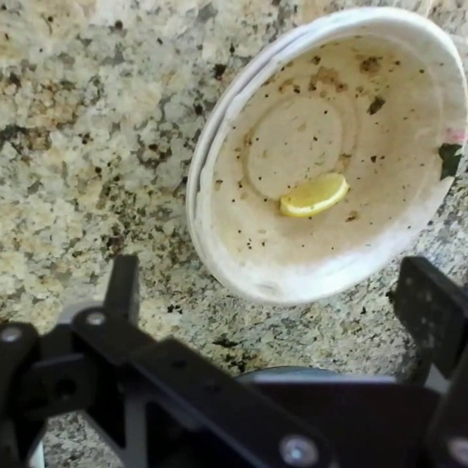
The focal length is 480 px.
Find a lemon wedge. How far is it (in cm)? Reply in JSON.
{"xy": [314, 194], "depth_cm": 37.5}
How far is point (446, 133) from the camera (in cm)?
33.9
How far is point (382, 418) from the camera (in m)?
0.09
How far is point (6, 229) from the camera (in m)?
0.33
